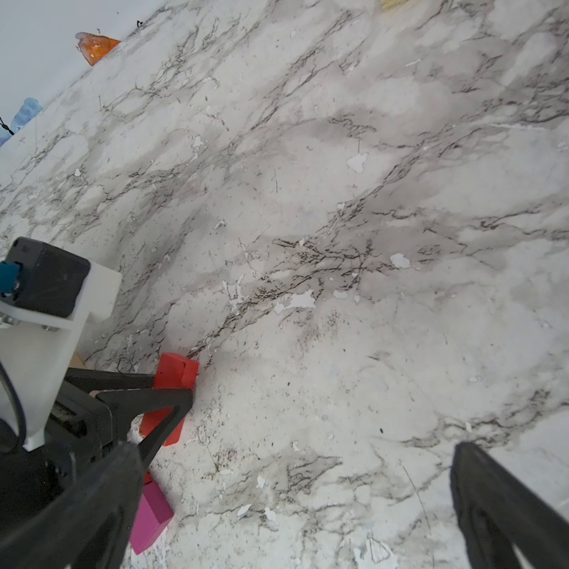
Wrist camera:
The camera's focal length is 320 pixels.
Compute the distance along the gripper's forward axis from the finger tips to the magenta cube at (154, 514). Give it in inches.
2.9
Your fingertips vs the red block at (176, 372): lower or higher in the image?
lower
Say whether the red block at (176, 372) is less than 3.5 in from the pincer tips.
no
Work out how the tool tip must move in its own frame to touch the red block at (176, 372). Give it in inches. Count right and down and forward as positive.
(-3.4, 3.1, 5.0)
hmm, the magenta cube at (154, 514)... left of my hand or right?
left
